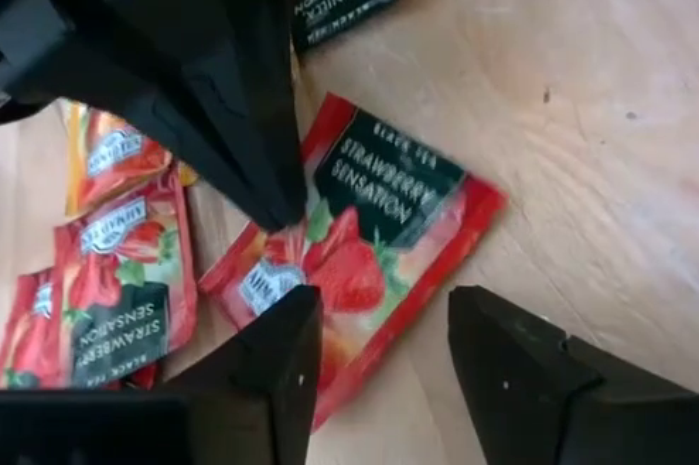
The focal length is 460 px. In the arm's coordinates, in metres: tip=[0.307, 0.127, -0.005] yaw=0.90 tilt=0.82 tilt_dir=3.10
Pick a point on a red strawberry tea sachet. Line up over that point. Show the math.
Red strawberry tea sachet: pixel (381, 229)
Spot straight below the gripper: (386, 296)
Offset right in the image ≈ 0.000 m
Offset up in the image ≈ 0.016 m
Image right, in the arm's axes = (cos(yaw), sin(yaw)) = (cos(0.90), sin(0.90)) = (0.622, 0.783)
Image up, in the arm's axes = (-sin(yaw), cos(yaw)) = (-0.783, 0.622)
Move = offset right × image right + offset up × image up = 0.000 × (0.622, 0.783) + 0.016 × (-0.783, 0.622) = (-0.013, 0.010) m
Goal = tip + move = (0.307, 0.127) + (-0.013, 0.010) = (0.294, 0.137) m
Length of the move = √((-0.013)² + 0.010²) = 0.016 m
Lined up already (within 0.02 m)? 0.016 < 0.02, so yes
